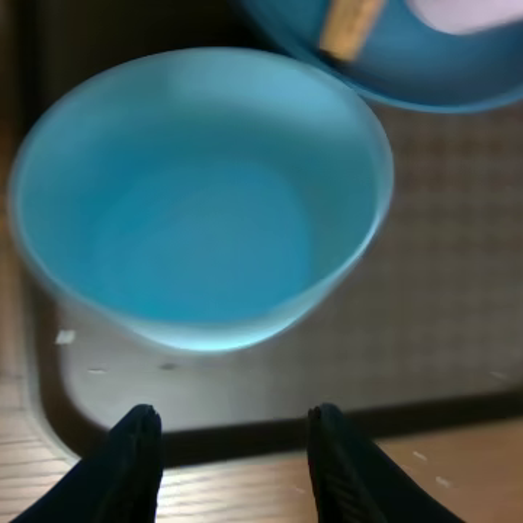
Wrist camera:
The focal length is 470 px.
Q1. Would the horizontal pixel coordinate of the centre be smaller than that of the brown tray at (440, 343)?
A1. yes

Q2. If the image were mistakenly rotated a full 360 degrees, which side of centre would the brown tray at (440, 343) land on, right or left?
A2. right

